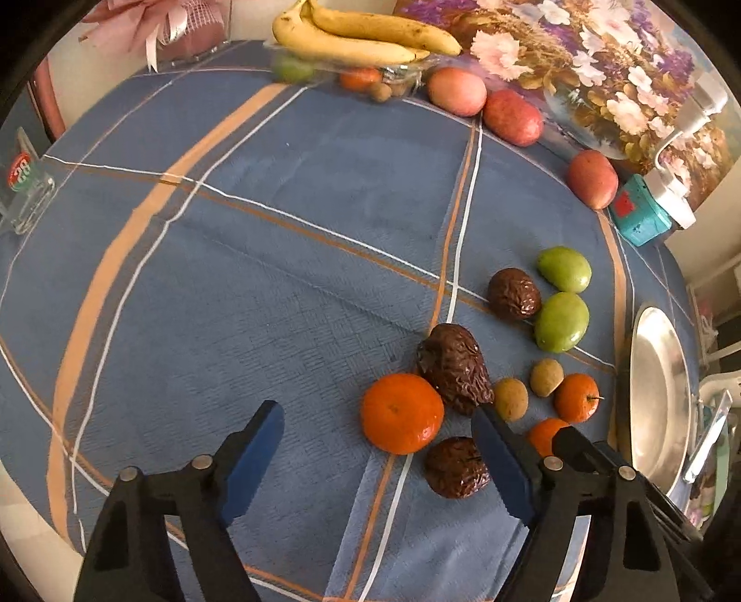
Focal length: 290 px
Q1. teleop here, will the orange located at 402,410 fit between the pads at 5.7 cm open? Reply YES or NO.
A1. YES

